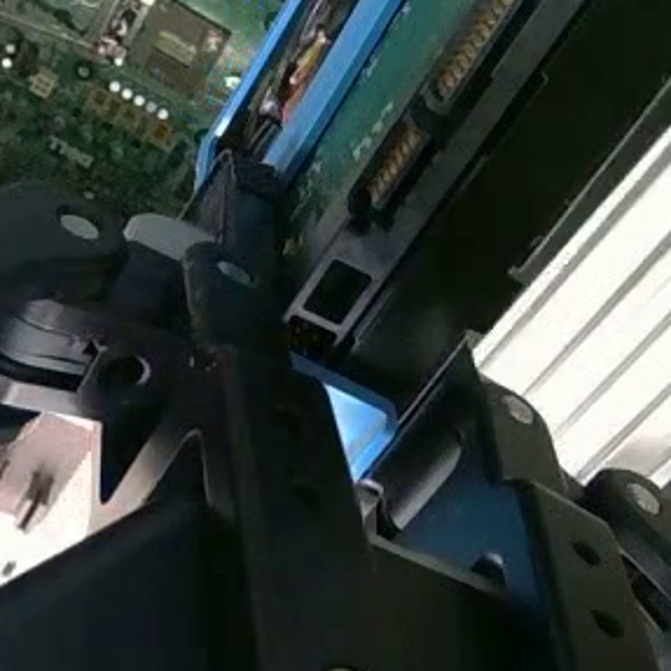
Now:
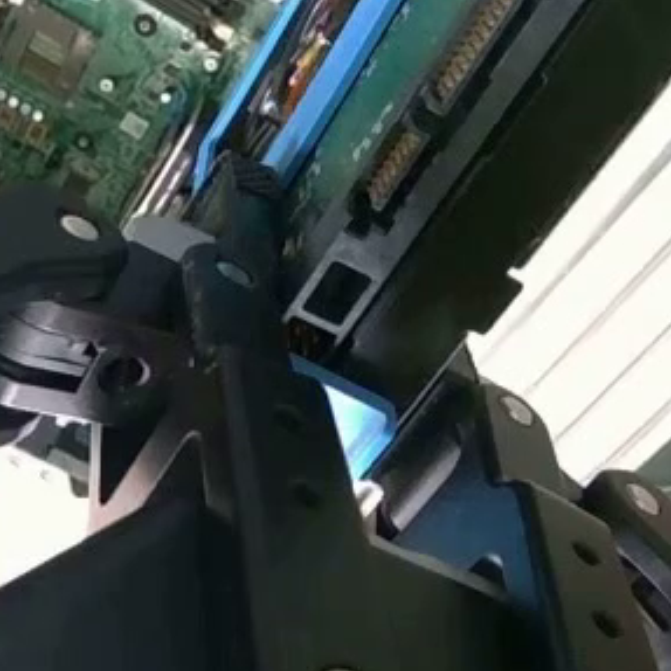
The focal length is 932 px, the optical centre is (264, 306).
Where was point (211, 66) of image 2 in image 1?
hidden
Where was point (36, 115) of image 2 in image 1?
[161, 114]
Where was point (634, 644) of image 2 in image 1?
on the gripper
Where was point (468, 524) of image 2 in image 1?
on the gripper
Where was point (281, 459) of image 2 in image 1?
on the gripper
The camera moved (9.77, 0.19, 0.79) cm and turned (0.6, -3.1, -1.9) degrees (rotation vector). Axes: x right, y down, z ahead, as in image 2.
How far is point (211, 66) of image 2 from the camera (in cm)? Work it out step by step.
Same point in image 1: hidden, so can't triangulate
Depth: about 48.0 cm
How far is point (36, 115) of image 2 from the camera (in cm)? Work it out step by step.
Same point in image 1: (161, 114)
Lens distortion: small
Without the rotation = (161, 114) rotated by (-0.6, 3.1, 1.9) degrees = (218, 123)
Disparity in x = 218 - 36 = 182 px
Pixels from centre = 218 - 264 = -46 px
Depth = (focal length * move right - pixels from centre * move ahead) / disparity = (932 * 9.77 - (-46) * 0.79) / 182 = (9105.64 - (-36.34)) / 182 = 9141.98 / 182 = 50.2 cm
